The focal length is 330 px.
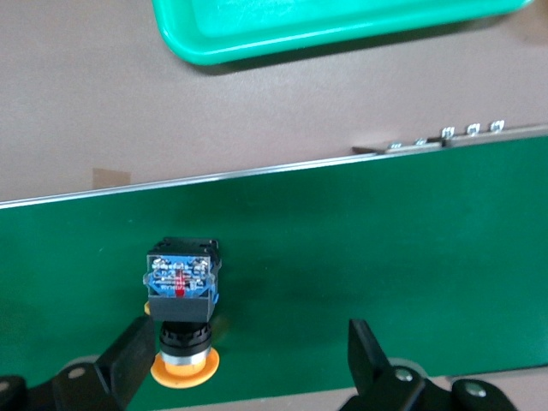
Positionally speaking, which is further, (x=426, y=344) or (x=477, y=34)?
(x=477, y=34)

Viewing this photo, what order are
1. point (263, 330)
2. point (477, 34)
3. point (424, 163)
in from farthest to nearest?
point (477, 34) → point (263, 330) → point (424, 163)

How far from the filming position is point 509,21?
0.763ft

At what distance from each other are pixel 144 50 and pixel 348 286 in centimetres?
21.4

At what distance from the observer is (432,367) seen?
0.697 ft

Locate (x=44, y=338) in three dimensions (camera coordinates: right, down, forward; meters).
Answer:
(-0.146, 0.083, 0.206)

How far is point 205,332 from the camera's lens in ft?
0.58

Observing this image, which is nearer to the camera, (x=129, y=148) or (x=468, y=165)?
(x=468, y=165)

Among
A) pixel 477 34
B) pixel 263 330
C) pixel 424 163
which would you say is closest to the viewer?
pixel 424 163

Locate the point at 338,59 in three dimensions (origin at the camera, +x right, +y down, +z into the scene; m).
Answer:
(0.045, -0.106, 0.237)

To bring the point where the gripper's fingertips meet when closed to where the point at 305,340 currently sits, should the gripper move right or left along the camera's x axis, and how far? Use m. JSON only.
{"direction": "right", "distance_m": 0.029}

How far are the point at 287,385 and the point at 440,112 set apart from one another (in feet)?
0.73

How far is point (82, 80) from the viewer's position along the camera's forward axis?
23.9 centimetres

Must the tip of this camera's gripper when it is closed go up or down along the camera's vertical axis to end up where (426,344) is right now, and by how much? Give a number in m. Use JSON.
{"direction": "down", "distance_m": 0.028}

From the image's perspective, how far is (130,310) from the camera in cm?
20.2

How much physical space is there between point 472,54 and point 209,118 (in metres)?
0.20

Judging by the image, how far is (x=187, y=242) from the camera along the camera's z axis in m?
0.18

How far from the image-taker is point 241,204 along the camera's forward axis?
0.19 meters

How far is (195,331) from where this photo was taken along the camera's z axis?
0.17 metres

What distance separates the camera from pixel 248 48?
0.21 metres

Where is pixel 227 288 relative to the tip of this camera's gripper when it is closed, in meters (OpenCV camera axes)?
(-0.018, -0.010, 0.035)

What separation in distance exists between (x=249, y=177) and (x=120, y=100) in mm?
132

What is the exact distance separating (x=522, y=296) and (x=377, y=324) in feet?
0.30

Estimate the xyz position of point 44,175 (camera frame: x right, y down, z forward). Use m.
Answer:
(-0.180, -0.025, 0.255)

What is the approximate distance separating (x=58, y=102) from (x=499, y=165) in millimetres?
298

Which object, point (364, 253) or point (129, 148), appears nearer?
point (364, 253)

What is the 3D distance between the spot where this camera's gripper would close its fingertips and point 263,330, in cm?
4.5
